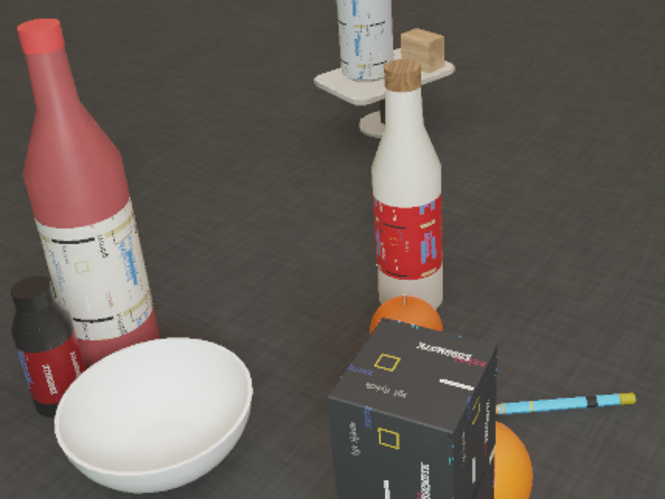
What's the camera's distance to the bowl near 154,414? 0.723 m
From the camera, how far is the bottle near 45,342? 0.696 m
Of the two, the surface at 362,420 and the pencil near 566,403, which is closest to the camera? The surface at 362,420
